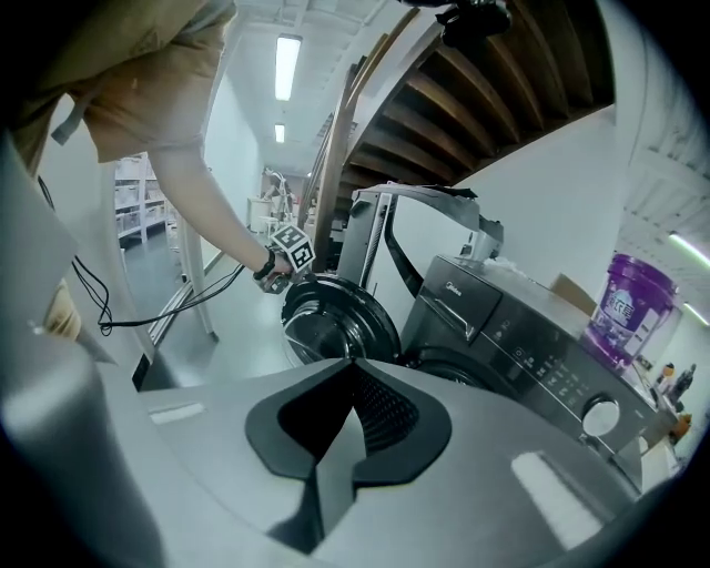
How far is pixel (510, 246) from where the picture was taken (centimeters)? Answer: 115.3 centimeters or so.
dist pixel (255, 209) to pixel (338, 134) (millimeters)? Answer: About 2726 millimeters, straight-line.
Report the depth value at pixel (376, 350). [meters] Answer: It's roughly 0.491 meters from the lens.
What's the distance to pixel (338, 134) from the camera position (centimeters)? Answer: Pixel (338, 134) sits about 121.0 centimeters away.
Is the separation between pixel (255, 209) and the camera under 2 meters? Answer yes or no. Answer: no
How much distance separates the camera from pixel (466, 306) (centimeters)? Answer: 32.2 centimeters.
